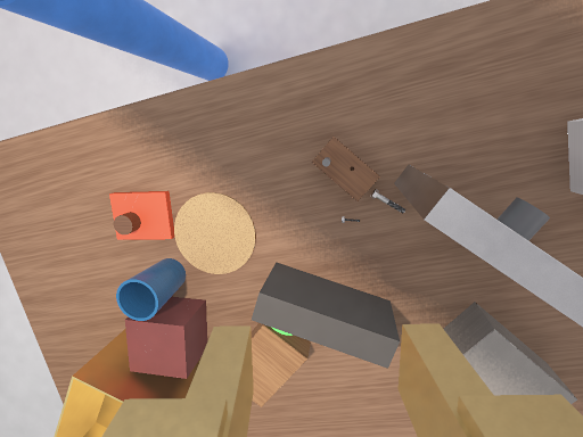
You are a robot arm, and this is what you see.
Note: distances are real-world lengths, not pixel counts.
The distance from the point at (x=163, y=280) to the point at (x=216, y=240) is 7.4 centimeters.
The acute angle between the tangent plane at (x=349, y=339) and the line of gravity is 90°.
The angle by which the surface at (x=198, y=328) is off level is 90°.
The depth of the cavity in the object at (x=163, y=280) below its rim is 7.0 centimeters.
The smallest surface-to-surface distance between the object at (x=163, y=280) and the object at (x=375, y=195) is 24.0 centimeters.
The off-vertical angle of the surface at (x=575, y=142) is 0°.
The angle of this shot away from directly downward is 16°.
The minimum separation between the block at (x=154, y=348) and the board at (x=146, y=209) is 7.7 centimeters.
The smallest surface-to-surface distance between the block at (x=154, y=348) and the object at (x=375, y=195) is 23.8 centimeters.
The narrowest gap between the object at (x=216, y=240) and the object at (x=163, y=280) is 1.2 centimeters.
